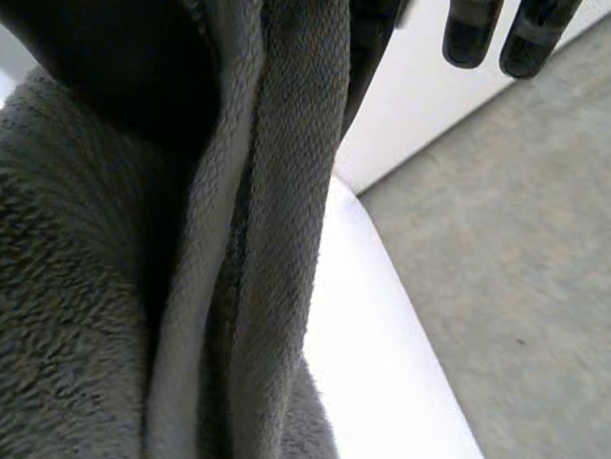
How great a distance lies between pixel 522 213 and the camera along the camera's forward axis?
27.17 inches

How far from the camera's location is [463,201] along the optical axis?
760 millimetres

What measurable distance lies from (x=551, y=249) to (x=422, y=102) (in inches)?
11.44

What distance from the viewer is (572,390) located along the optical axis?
1.810 feet

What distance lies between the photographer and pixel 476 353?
0.637 m

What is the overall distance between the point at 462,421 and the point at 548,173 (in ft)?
1.134

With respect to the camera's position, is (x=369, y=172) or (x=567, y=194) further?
(x=369, y=172)

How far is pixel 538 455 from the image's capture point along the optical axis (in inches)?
21.37

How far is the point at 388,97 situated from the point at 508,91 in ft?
0.660

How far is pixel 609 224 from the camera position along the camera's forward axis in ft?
2.005

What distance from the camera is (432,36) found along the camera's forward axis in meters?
0.712

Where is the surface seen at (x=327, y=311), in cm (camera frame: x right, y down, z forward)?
(2.0, 7.5, 47.5)

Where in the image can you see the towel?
[285, 106]

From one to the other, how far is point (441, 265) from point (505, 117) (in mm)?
257

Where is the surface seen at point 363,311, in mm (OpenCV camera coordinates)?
(62, 87, 555)

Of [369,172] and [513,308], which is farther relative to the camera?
[369,172]

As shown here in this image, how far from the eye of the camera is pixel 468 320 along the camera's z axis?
66.4 cm
